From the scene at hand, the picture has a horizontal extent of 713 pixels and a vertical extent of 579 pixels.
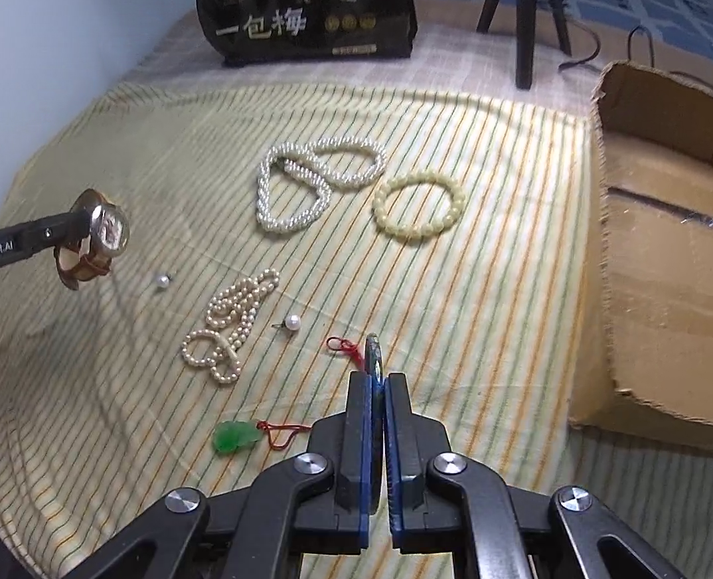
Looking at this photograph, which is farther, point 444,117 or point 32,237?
point 444,117

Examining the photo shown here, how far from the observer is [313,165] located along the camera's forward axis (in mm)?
296

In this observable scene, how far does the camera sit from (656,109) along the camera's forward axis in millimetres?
239

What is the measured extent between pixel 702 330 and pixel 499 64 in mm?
315

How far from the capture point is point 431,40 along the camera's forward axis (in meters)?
0.390

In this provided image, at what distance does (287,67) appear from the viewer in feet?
1.296

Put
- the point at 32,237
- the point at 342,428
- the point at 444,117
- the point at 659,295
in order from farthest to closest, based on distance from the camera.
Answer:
the point at 444,117 → the point at 659,295 → the point at 32,237 → the point at 342,428

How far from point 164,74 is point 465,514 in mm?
577

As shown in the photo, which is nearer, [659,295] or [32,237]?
[32,237]

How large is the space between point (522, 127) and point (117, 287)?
337 millimetres

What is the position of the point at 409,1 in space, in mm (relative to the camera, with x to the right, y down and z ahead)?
(51, -289, 335)

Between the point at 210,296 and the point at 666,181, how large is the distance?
340 millimetres

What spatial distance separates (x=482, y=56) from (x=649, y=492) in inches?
16.09

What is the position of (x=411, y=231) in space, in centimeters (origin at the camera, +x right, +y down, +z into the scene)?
(3.4, -3.6, 24.9)

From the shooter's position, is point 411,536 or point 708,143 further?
point 708,143

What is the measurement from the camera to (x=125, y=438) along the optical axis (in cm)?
21.2

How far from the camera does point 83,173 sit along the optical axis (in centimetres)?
35.4

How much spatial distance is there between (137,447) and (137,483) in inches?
0.90

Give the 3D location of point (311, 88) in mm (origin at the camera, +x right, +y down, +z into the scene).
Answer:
(-44, -189, 352)

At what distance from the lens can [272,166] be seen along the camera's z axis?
31.0 cm

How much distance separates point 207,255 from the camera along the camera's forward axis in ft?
0.895

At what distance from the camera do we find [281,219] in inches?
11.01

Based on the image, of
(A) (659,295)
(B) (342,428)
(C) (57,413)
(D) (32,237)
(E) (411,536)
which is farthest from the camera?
(C) (57,413)
